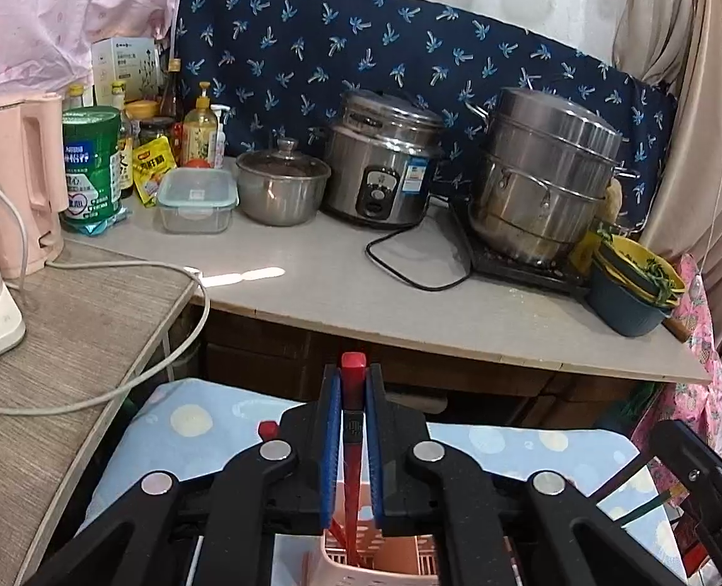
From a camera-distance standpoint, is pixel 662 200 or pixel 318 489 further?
pixel 662 200

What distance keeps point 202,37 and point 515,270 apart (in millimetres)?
973

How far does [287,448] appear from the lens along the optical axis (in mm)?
79

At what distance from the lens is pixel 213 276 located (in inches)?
21.72

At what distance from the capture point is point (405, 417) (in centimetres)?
9.8

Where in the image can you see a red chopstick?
(352, 470)

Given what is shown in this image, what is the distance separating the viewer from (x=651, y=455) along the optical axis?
0.482ft

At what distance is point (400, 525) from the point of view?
0.066m

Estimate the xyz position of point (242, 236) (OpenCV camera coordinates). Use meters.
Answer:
(-0.213, -0.100, 0.669)

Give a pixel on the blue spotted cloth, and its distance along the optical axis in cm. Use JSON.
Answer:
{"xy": [200, 419], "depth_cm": 39.0}

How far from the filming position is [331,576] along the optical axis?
0.192 metres

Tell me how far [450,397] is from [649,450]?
1029 millimetres

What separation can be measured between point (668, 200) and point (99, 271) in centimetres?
132.3

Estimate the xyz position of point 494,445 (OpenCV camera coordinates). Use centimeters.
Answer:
(16.7, 19.1, 43.8)

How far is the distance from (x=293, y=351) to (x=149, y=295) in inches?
12.60

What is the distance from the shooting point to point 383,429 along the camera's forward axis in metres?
0.089

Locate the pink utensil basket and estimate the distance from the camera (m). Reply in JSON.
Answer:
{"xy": [374, 581], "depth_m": 0.187}

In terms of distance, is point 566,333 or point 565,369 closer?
point 565,369

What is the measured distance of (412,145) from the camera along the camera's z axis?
2.320 feet

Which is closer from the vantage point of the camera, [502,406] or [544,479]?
[544,479]
